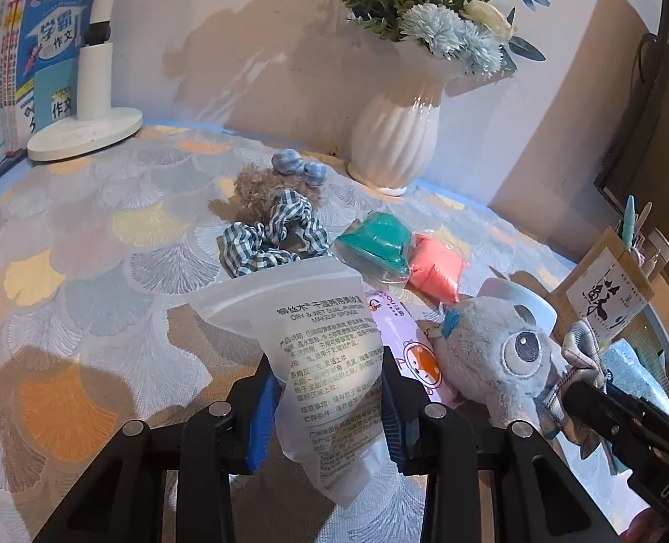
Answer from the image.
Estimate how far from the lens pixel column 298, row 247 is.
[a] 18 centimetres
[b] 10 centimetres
a
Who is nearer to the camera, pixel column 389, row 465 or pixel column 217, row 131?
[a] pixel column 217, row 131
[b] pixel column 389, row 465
b
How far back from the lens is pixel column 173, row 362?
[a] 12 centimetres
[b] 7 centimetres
a
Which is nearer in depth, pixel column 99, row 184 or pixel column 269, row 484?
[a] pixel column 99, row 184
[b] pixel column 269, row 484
b
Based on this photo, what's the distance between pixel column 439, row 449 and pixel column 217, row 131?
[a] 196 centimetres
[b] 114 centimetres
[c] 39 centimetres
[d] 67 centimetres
c
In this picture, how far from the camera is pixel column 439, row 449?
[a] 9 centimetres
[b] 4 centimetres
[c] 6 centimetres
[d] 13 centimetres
c
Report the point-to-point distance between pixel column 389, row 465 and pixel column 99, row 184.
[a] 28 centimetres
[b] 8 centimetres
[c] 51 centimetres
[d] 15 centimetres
a
